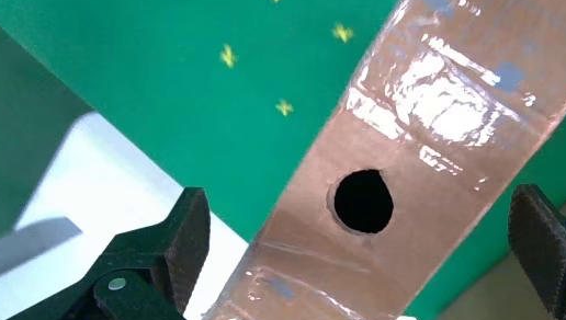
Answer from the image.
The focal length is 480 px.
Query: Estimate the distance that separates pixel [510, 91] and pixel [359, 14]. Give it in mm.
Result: 248 mm
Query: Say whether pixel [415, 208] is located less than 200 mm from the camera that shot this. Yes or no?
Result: Yes
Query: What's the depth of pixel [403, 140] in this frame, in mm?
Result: 131 mm
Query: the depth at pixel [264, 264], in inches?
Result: 6.1 in
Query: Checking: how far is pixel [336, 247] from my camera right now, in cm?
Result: 14.5 cm
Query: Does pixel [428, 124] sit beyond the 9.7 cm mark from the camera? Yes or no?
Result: Yes
